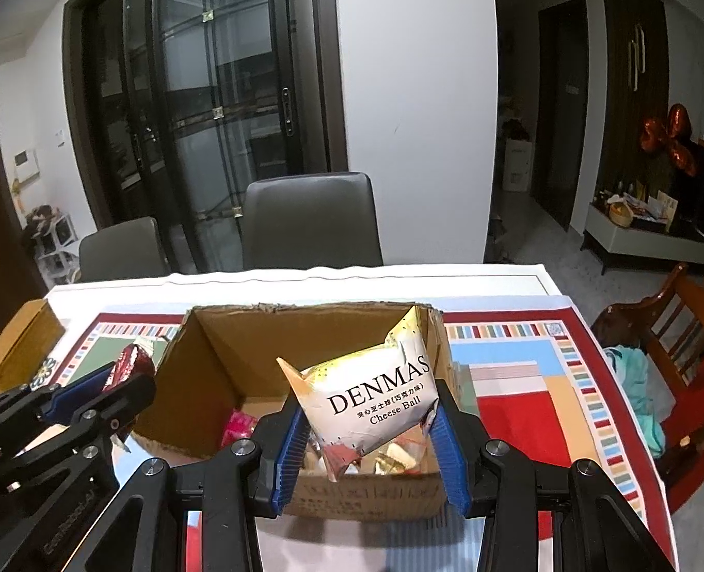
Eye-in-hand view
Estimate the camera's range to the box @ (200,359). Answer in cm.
29
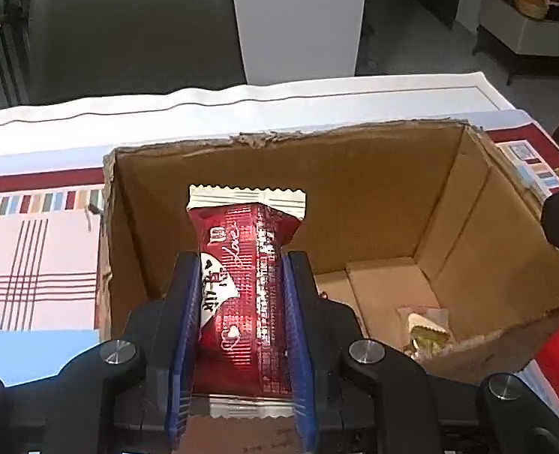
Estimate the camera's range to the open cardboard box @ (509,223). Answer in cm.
26
